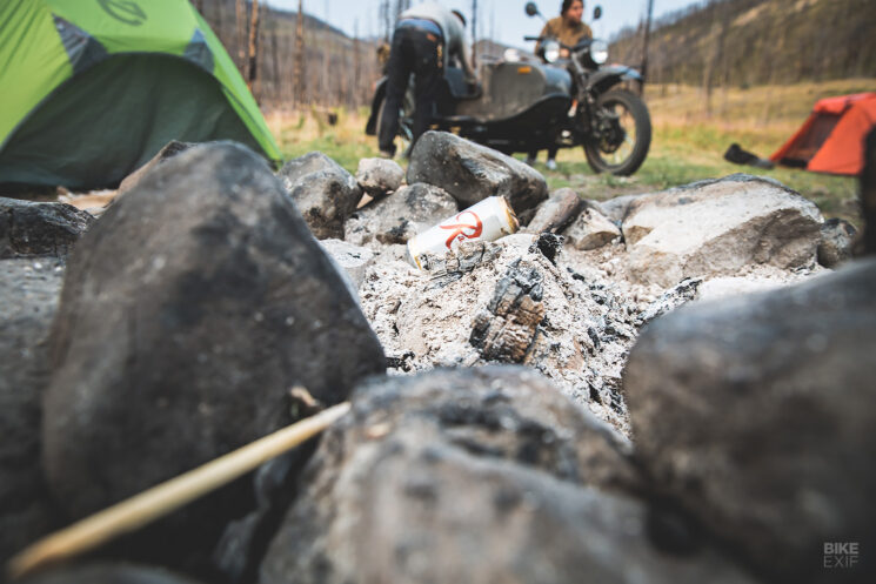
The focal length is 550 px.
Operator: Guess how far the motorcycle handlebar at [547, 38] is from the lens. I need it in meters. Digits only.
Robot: 4.818
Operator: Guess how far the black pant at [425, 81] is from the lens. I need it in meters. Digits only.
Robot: 3.907
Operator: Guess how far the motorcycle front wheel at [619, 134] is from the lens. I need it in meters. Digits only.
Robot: 4.386
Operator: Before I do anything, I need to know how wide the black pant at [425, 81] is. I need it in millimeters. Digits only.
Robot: 380
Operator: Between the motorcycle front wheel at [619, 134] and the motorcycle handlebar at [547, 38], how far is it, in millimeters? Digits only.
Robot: 1162
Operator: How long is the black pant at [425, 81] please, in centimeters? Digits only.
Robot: 86.9
